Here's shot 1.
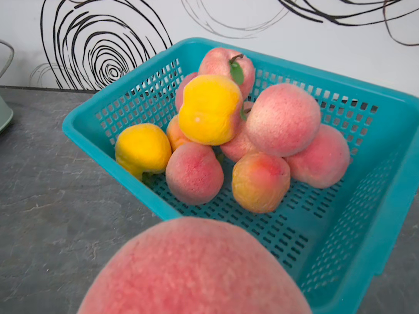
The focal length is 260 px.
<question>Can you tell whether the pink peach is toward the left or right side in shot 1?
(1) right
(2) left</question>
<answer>(1) right</answer>
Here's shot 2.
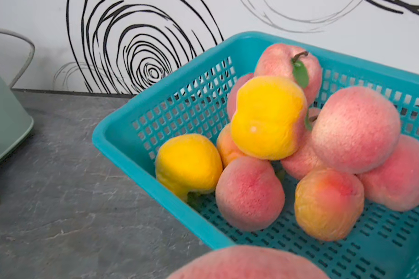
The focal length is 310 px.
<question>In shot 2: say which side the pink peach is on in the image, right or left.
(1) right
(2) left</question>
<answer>(1) right</answer>
